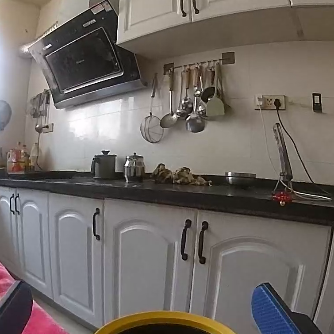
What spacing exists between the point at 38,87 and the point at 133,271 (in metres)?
2.16

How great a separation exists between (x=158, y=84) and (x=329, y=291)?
137.3 cm

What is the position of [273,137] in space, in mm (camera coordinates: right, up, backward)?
(500, 153, -1202)

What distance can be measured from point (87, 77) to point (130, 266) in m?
1.33

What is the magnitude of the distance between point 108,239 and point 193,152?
67.2 centimetres

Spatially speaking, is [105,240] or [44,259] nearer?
[105,240]

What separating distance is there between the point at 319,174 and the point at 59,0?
282.6cm

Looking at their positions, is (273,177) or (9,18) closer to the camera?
(273,177)

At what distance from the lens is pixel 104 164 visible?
1612mm

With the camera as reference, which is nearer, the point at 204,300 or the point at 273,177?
the point at 204,300

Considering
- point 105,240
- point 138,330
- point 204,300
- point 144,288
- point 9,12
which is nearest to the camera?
point 138,330

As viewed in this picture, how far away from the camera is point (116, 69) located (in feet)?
5.20

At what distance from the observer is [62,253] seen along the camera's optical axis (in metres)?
1.16

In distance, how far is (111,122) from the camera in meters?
1.77

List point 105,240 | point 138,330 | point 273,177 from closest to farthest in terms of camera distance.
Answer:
point 138,330 → point 105,240 → point 273,177

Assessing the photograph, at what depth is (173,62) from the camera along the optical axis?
1.52 meters

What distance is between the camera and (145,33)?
48.82 inches

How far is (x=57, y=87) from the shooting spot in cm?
195.3

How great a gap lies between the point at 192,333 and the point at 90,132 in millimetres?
1655

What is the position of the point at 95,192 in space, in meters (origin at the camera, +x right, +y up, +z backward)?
(-0.273, -0.096, -1.017)

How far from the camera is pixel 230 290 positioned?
71.4 cm

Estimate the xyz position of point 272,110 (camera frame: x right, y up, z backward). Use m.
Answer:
(0.502, 0.281, -1.209)

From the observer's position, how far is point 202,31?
1.19m
